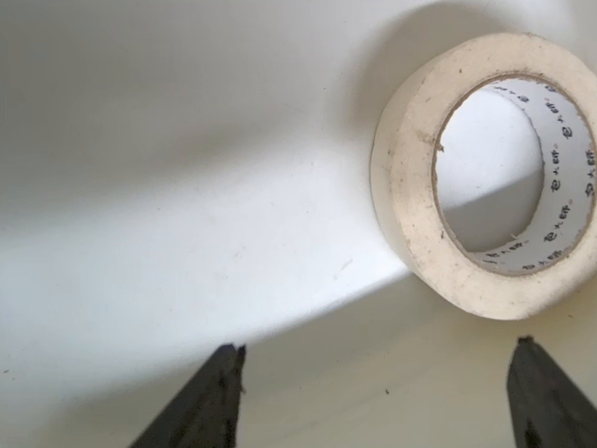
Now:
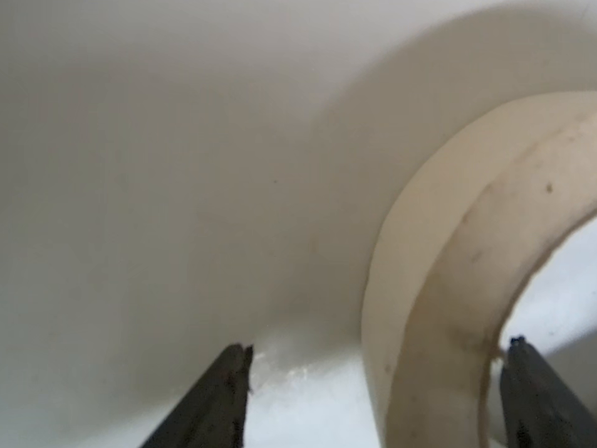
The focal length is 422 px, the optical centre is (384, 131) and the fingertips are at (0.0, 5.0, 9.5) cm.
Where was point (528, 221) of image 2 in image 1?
[451, 85]
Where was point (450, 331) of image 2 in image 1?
[417, 132]
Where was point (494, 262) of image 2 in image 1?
[436, 102]
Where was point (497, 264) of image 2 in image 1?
[437, 103]
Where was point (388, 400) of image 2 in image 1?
[389, 165]
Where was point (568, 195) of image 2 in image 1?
[469, 74]
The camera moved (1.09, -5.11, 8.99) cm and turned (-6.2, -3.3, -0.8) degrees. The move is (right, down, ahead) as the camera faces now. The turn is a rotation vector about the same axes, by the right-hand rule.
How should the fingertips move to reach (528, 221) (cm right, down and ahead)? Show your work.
Same point in image 1: (451, 85)
Lens distortion: small, but non-square pixels can throw off triangulation
Depth by eye: about 7.8 cm
Right of the camera = (x - centre x) * depth / focal length = (528 - 384) * 7.8 / 422 = 2.7 cm
Down from the camera = (y - centre y) * depth / focal length = (221 - 131) * 7.8 / 422 = 1.7 cm
From the fingertips = (right, down, depth) - fingertips = (2.7, 1.7, 7.8) - (0.0, 5.0, 9.5) = (2.7, -3.3, -1.7) cm
Is that point where the fingertips would close? no
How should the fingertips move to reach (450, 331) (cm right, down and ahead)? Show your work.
Same point in image 1: (417, 132)
Lens distortion: small
Without the rotation = (417, 132) rotated by (6.2, 3.3, 0.8) degrees = (442, 87)
Disparity in y = 87 - 331 = -244 px
Pixels from centre = 87 - 131 = -44 px
Depth = (focal length * move down - pixels from centre * move ahead) / disparity = (422 * (-5.11) - (-44) * 8.99) / (-244) = (-2156.42 - (-395.56)) / (-244) = -1760.86 / (-244) = 7.2 cm
Right of the camera: about 1.1 cm
Down from the camera: about 3.2 cm
From the fingertips = (right, down, depth) - fingertips = (1.1, 3.2, 7.2) - (0.0, 5.0, 9.5) = (1.1, -1.8, -2.3) cm
Is that point where the fingertips would close? no
